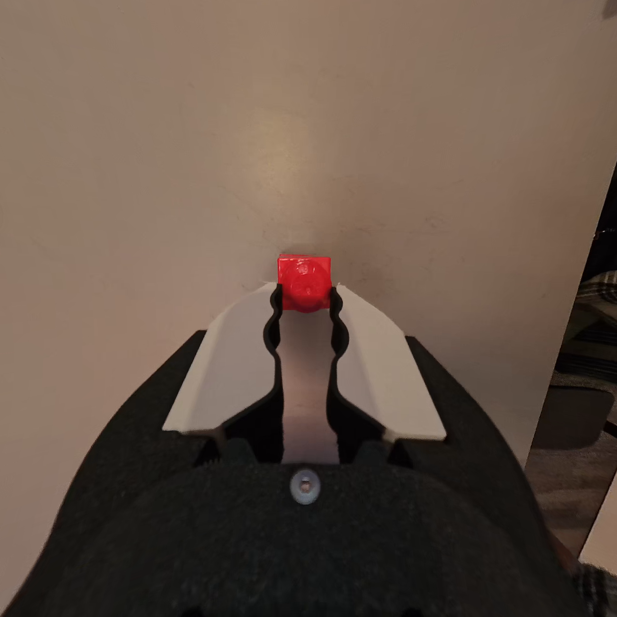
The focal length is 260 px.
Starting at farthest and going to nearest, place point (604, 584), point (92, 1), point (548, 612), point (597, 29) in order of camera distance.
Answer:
point (604, 584) → point (597, 29) → point (92, 1) → point (548, 612)

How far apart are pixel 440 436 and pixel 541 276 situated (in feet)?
0.91

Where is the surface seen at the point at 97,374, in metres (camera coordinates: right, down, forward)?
(-0.187, 0.058, 0.230)

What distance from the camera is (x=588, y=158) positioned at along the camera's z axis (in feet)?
0.75

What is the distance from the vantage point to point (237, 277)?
0.22 m

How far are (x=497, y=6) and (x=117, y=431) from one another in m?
0.34

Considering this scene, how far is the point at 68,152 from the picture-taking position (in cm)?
19.0

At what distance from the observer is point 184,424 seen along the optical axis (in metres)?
0.06

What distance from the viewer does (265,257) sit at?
22.1cm

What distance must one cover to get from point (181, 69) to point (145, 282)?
0.16 meters

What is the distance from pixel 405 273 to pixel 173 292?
20.5 centimetres

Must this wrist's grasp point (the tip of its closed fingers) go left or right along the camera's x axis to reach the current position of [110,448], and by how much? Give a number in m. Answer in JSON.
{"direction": "left", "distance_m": 0.044}

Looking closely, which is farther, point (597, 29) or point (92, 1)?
point (597, 29)

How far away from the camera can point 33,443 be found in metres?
0.24

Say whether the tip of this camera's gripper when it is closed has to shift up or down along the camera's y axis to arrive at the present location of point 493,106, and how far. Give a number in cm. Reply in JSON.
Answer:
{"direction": "up", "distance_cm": 15.4}

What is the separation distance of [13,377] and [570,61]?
53.3 cm

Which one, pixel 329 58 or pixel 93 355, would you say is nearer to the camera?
pixel 329 58

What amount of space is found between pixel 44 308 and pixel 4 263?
42 millimetres

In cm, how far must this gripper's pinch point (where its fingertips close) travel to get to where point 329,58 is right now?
18.3

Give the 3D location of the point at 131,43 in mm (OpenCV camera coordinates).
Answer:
(-122, -183, 179)

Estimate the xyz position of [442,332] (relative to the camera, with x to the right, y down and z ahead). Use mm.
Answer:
(132, 23, 255)

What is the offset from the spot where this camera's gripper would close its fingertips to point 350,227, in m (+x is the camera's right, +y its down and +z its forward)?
(0.037, -0.060, 0.079)

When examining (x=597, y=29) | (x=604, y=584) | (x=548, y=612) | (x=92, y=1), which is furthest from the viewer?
(x=604, y=584)

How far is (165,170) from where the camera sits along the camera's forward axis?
0.20m

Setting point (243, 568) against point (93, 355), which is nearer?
point (243, 568)

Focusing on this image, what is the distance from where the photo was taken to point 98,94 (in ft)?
0.60

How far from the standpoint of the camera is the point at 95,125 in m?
0.19
